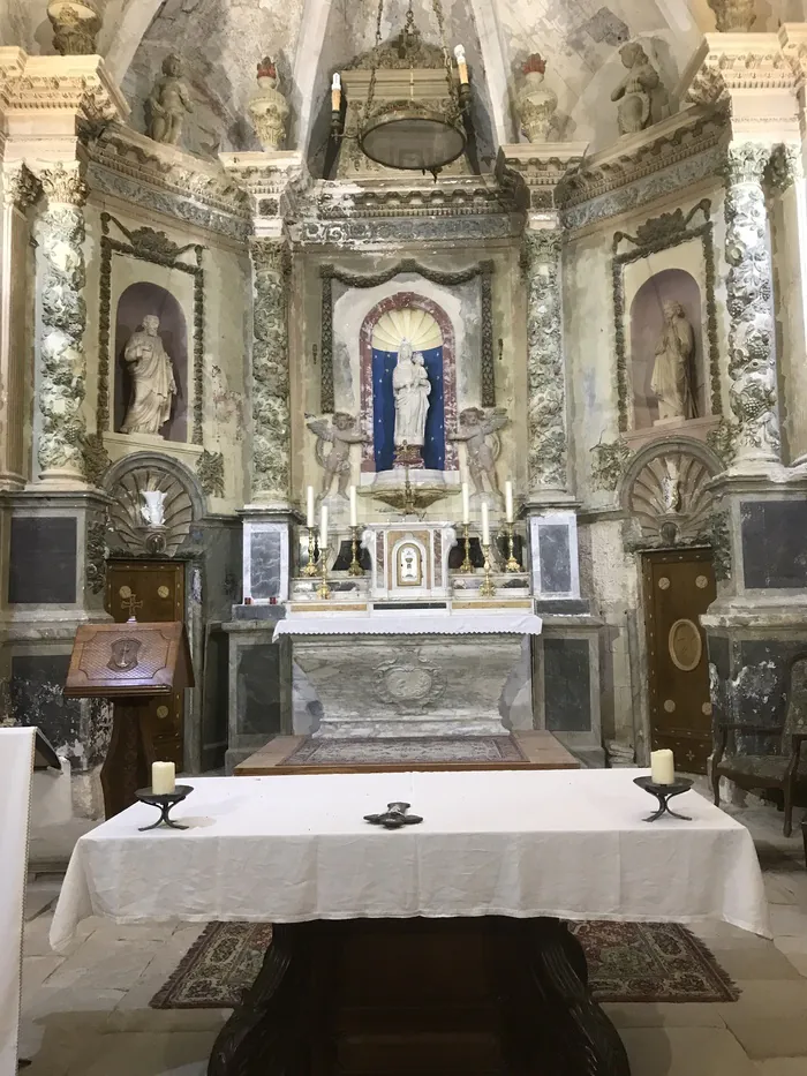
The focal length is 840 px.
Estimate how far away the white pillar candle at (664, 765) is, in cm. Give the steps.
Edge pixels: (662, 749), (662, 785)
Real size: about 12.7 cm
Size in pixels = 785 - 749 = 36 px
Depth = focal length * real size / size in pixels = 840 * 12.7 / 36 = 296.3 cm
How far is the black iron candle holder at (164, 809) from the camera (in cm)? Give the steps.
Edge pixels: (135, 792), (191, 792)
Real size: about 18.9 cm
Size in pixels = 191 - 135 = 56 px
Depth = focal length * real size / size in pixels = 840 * 18.9 / 56 = 283.5 cm
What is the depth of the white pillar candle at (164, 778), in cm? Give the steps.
Edge pixels: (163, 761), (163, 795)
Real size: about 11.6 cm
Size in pixels = 795 - 761 = 34 px
Depth = focal length * real size / size in pixels = 840 * 11.6 / 34 = 286.6 cm
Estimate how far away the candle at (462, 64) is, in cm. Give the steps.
Edge pixels: (458, 44), (465, 85)
Real size: about 27.9 cm
Size in pixels = sqrt((465 - 458)^2 + (85 - 44)^2) = 42 px
Depth = focal length * real size / size in pixels = 840 * 27.9 / 42 = 558.0 cm
